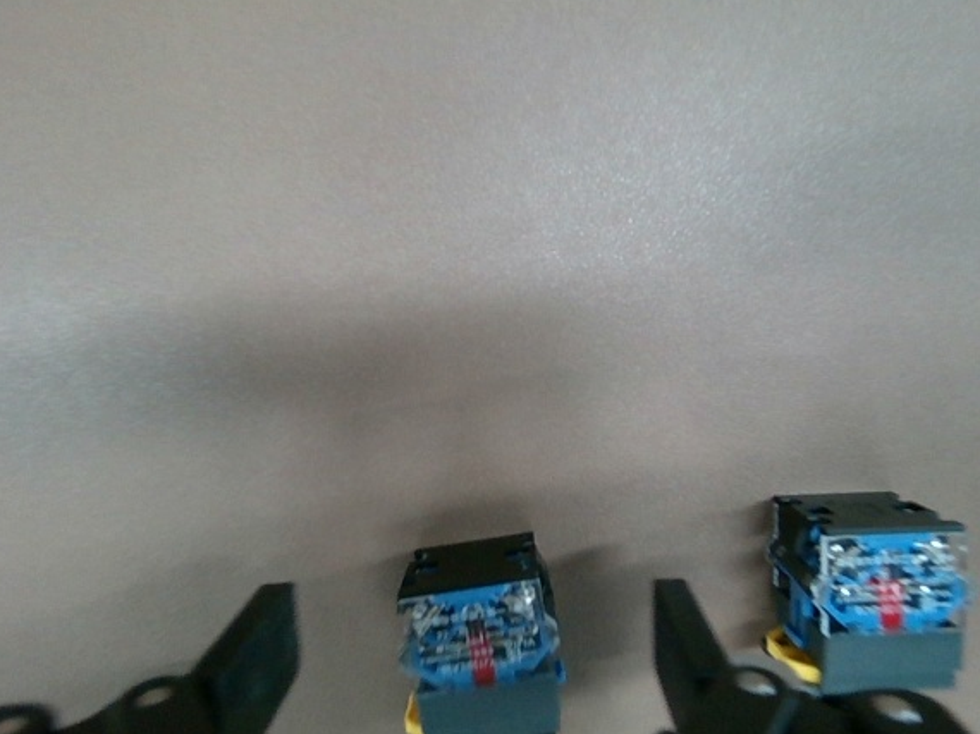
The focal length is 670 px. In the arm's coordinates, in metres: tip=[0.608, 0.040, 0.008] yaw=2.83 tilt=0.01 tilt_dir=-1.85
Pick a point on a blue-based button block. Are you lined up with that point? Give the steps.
Blue-based button block: pixel (482, 636)
Where the gripper would land: (474, 597)
Gap right in the picture ~ 0.003 m
Gap up in the picture ~ -0.001 m
Picture right, in the arm's axes = (cos(yaw), sin(yaw)) = (cos(2.83), sin(2.83)) = (-0.952, 0.307)
Picture up, in the arm's axes = (-sin(yaw), cos(yaw)) = (-0.307, -0.952)
Move = gap right * picture right + gap up * picture up = 0.003 * (-0.952, 0.307) + (-0.001) * (-0.307, -0.952) = (-0.003, 0.002) m
New position = tip + move = (0.608, 0.040) + (-0.003, 0.002) = (0.605, 0.042) m
Length of the move = sqrt((-0.003)**2 + 0.002**2) = 0.004 m
Lined up (within 0.02 m)? 0.004 < 0.02, so yes
